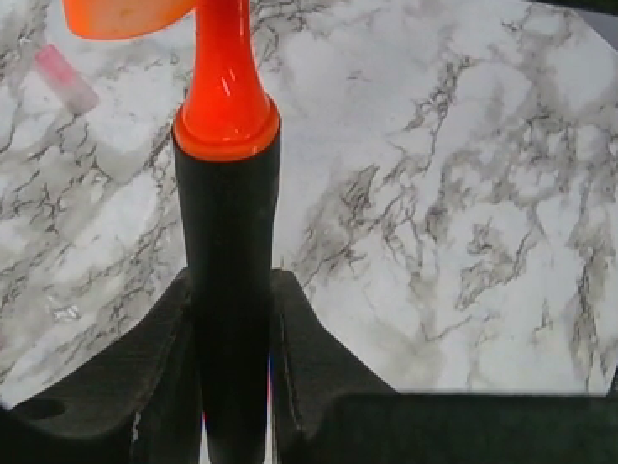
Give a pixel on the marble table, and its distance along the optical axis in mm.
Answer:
(449, 160), 450 mm

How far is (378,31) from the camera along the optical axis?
18.41 inches

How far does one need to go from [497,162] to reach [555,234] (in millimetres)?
64

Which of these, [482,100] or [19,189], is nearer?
[19,189]

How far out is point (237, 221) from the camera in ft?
0.338

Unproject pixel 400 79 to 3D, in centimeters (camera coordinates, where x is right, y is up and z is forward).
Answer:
(6.3, 10.6, 45.9)

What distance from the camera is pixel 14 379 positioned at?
0.284 m

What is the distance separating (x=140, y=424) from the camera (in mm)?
69

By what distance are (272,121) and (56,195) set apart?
25.3cm

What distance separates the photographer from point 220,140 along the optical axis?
94 mm

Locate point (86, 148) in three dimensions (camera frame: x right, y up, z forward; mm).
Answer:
(-117, 44, 336)

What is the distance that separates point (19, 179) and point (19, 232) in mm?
28

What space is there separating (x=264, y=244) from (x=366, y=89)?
34.8 cm

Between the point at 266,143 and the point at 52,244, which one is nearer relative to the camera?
the point at 266,143

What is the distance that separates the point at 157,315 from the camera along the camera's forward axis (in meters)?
0.115

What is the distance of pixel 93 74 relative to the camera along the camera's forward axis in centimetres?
35.4

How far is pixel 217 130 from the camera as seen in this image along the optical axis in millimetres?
94

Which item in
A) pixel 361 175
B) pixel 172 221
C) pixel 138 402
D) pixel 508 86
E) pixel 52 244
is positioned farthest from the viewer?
pixel 508 86
